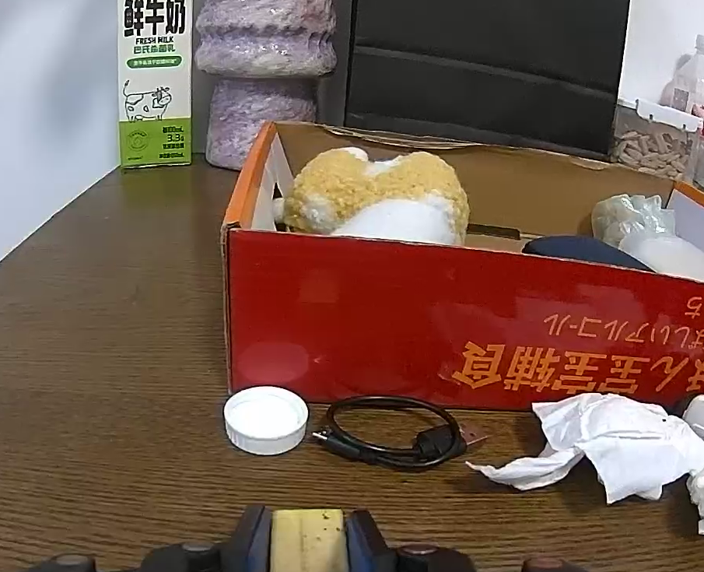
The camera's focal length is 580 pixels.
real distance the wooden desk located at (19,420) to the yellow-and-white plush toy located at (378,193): 192 millimetres
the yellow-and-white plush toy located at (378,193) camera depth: 283 millimetres
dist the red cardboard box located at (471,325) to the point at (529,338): 24 millimetres
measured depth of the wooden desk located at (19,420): 198 millimetres
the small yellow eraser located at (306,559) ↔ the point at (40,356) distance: 179 millimetres
